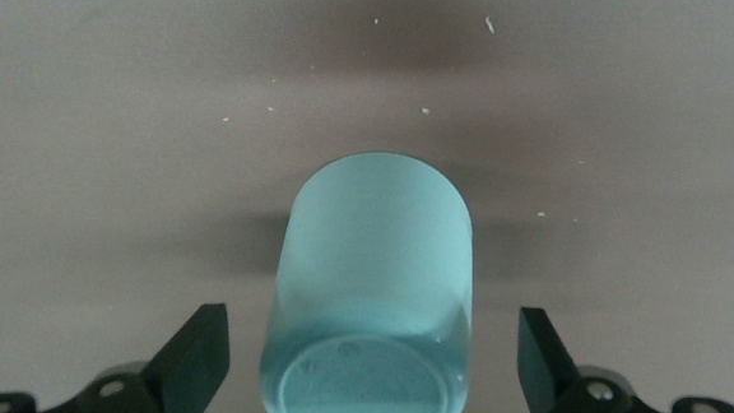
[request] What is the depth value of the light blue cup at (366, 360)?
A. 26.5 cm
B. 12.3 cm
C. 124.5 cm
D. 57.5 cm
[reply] B. 12.3 cm
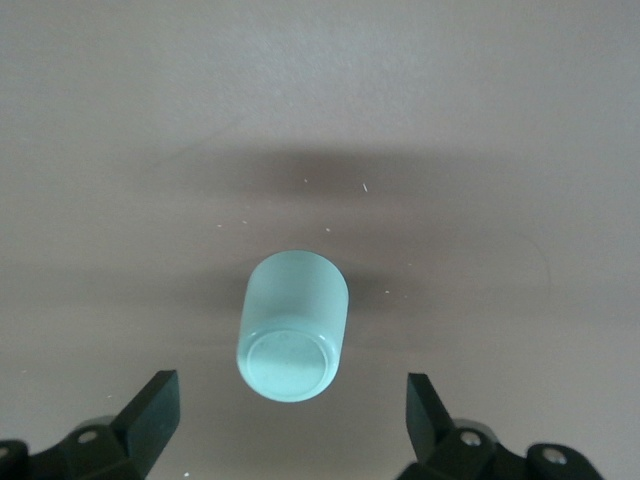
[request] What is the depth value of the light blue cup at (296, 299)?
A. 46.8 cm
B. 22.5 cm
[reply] B. 22.5 cm
